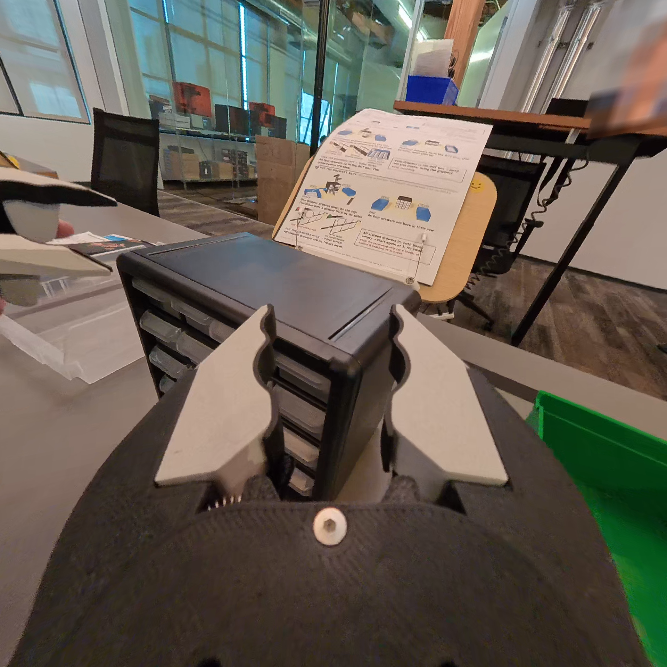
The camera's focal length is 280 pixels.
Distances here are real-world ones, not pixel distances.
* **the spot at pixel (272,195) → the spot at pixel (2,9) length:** 3429 millimetres
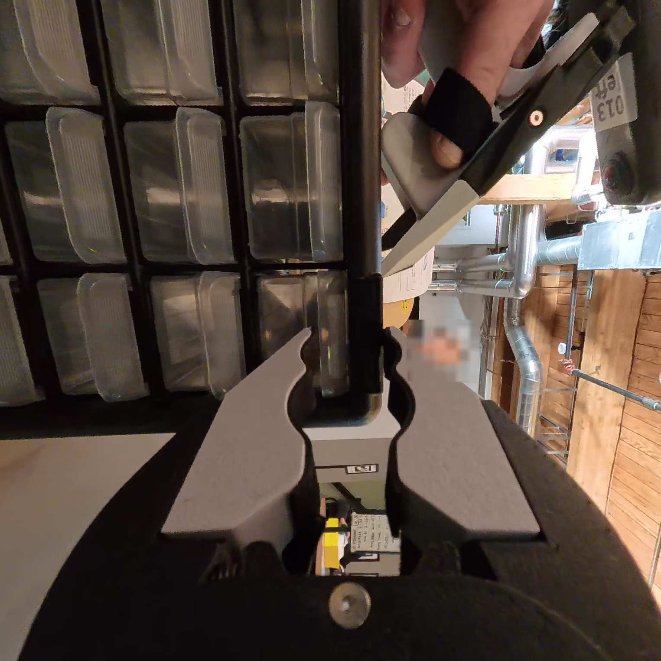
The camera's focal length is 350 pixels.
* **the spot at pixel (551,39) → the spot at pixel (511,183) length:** 819 millimetres
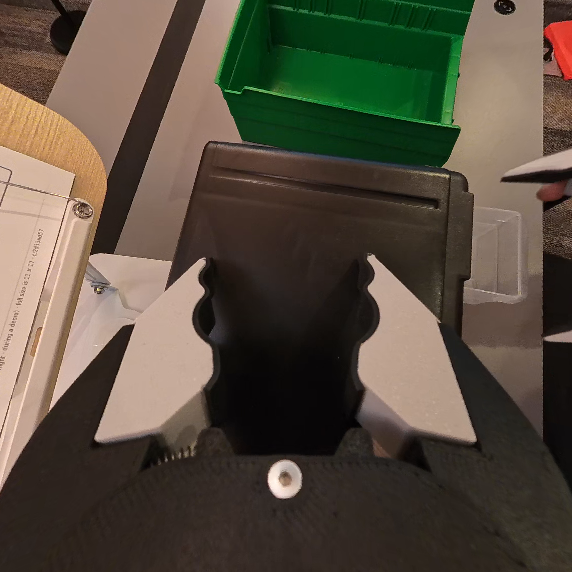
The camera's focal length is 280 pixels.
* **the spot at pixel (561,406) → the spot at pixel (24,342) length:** 535 millimetres
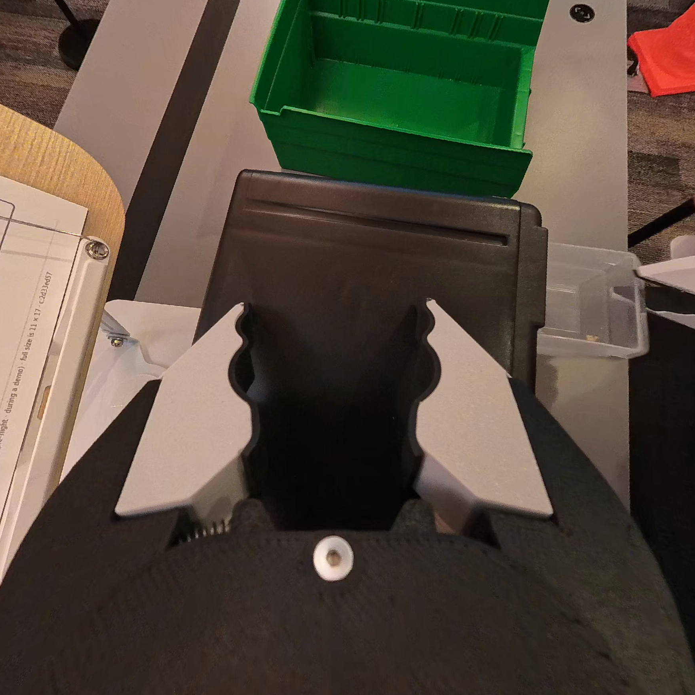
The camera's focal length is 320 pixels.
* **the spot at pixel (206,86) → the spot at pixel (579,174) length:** 513 millimetres
